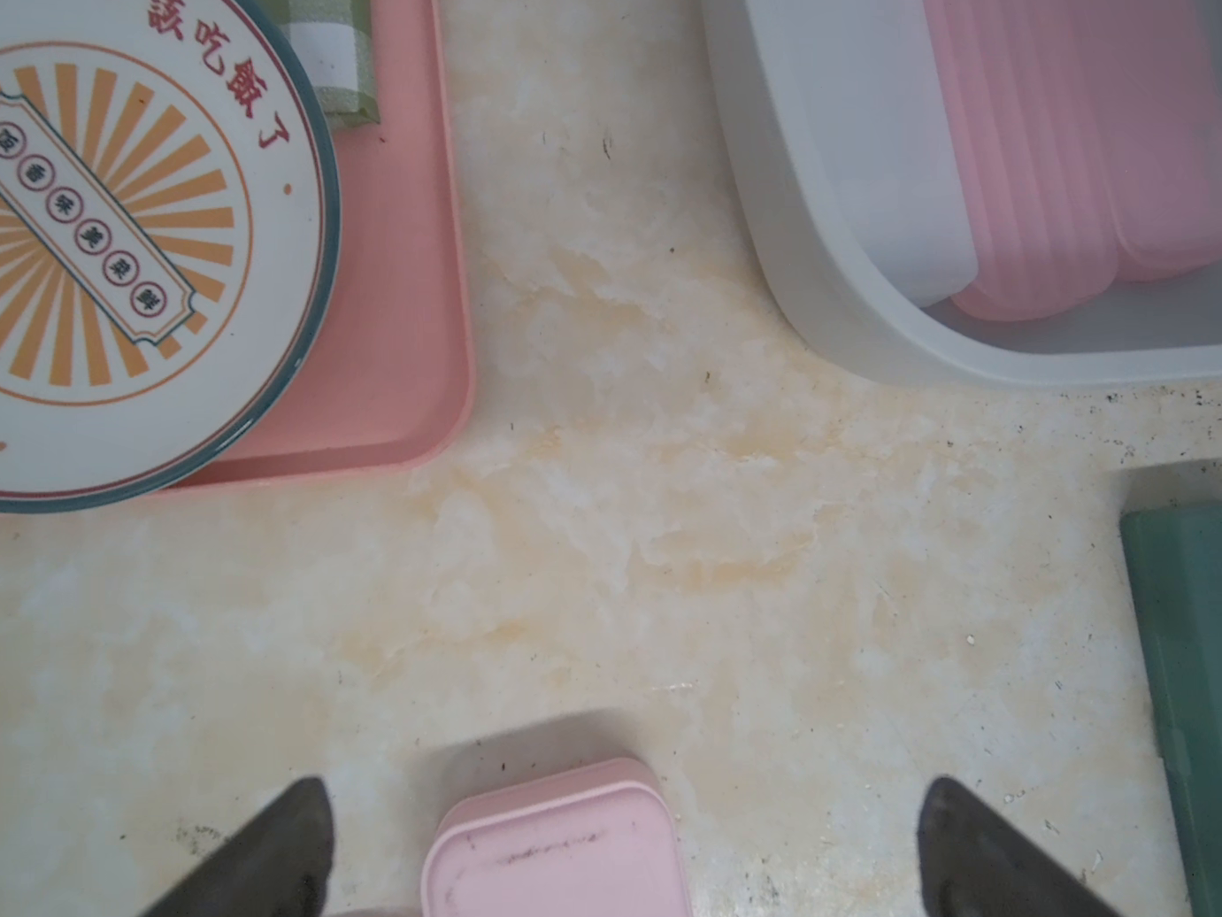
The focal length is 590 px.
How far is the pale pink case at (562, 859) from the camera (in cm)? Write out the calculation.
Real size: about 8.7 cm
Opposite edges: (427, 859), (680, 859)
Size in the image = 680 - 427 = 253 px
Distance from the camera = focal length * real size / size in the image = 590 * 8.7 / 253 = 20.3 cm
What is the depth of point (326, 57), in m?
0.237
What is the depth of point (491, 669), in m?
0.235
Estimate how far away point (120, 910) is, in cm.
21.0
